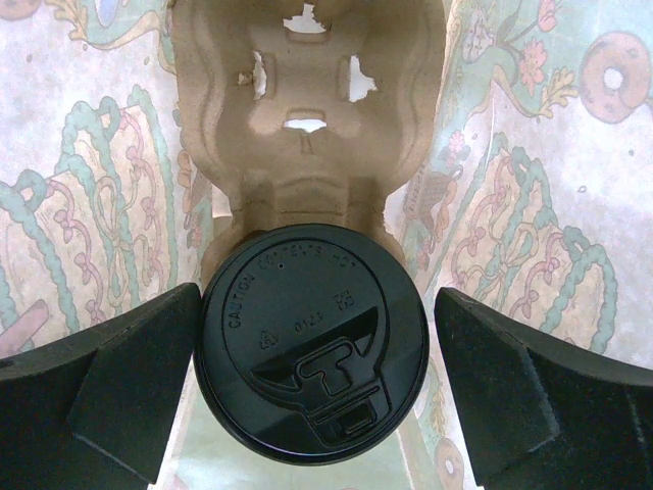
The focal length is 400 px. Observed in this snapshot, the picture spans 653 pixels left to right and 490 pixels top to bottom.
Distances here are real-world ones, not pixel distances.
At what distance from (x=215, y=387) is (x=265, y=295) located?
0.116 feet

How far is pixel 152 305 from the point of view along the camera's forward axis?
118 mm

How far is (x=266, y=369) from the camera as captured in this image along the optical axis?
0.14m

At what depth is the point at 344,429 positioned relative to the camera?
142 millimetres

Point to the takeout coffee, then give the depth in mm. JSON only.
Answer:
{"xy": [311, 342], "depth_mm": 145}

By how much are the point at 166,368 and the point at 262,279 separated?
0.141 ft

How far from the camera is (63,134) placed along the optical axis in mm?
223

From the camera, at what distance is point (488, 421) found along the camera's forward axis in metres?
0.10

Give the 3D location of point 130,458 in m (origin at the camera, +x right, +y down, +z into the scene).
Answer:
(-0.047, 0.052, 0.096)

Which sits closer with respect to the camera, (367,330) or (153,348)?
(153,348)

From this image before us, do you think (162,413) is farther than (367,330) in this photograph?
No

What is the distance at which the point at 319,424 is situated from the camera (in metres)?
0.14

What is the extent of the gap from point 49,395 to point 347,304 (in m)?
0.10

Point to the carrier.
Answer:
(306,71)

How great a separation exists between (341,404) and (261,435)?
2.9cm

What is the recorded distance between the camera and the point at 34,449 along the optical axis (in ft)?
0.21

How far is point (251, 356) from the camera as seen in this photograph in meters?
0.14

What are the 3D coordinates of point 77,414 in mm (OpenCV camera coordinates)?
(-46, 32, 75)

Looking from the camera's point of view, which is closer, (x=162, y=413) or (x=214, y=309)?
(x=162, y=413)
